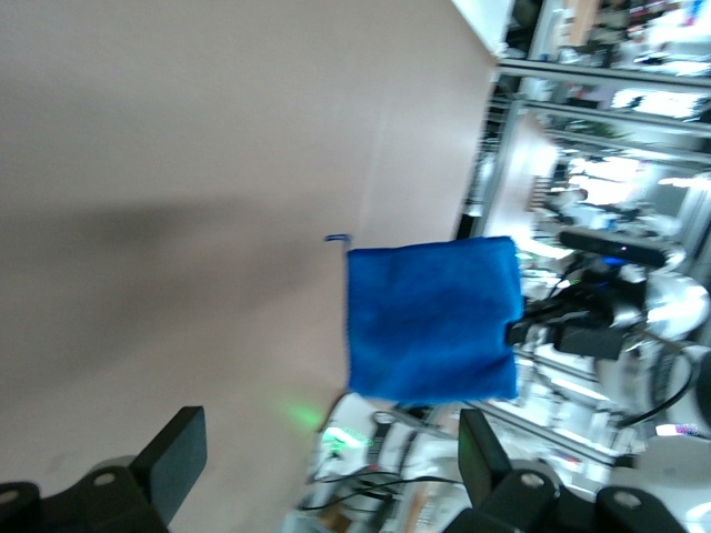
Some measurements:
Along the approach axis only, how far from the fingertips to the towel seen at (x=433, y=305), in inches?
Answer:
9.8 in
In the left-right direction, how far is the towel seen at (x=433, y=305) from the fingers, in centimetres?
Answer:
8.1 cm to the right
